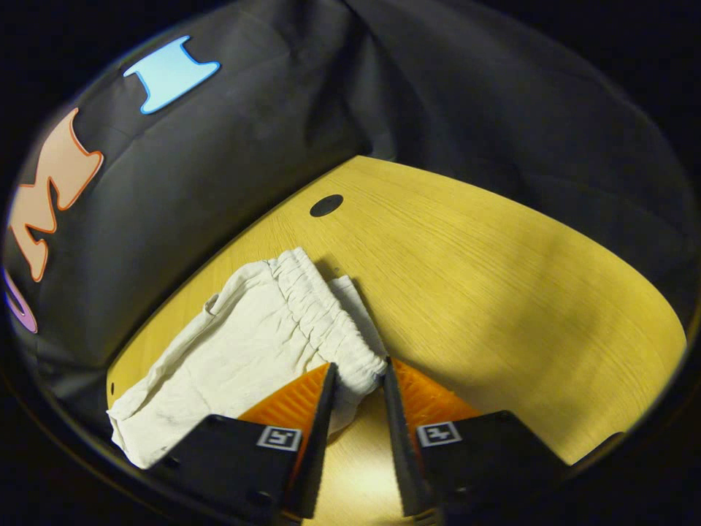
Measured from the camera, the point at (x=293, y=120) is 34.7 cm away.
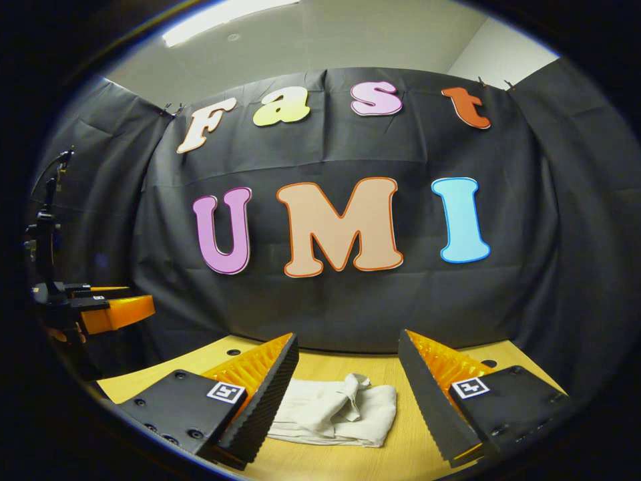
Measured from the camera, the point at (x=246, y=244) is 60.7 cm away.
